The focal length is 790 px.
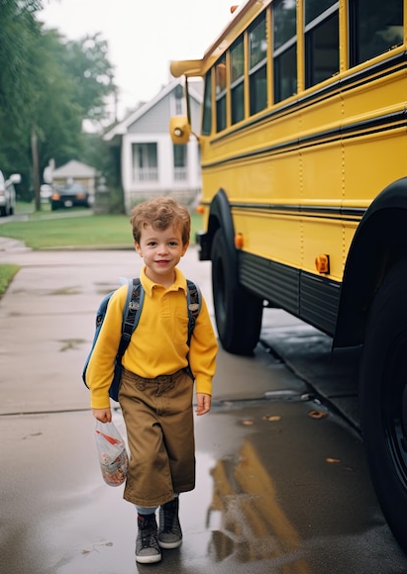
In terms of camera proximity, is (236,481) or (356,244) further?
(236,481)

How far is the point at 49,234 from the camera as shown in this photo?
9.79 meters

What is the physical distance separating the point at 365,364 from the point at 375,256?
44cm

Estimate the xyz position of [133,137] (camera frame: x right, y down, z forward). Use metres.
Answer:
(-3.10, -6.61, 35.03)

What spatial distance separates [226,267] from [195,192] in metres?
29.1

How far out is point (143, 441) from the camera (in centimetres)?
292

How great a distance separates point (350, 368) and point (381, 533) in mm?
2745

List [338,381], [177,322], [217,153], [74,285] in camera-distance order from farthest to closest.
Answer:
[74,285], [217,153], [338,381], [177,322]

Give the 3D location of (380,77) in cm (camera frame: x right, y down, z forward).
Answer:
(67, -79, 302)

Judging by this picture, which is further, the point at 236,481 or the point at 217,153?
the point at 217,153

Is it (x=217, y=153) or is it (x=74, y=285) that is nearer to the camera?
(x=217, y=153)

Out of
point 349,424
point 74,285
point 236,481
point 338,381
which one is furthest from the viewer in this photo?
point 74,285

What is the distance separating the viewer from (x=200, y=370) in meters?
3.05

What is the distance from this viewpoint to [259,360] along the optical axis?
6178 millimetres

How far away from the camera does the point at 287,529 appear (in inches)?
126

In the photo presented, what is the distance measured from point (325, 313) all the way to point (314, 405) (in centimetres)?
129

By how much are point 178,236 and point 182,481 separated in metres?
0.94

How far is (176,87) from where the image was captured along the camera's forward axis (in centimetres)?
3001

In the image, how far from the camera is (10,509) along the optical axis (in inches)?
136

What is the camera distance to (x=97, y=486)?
3.70 meters

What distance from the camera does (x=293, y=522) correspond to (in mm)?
3288

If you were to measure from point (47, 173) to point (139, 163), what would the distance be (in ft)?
92.4

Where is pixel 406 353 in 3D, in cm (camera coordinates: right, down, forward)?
(74, 24, 291)
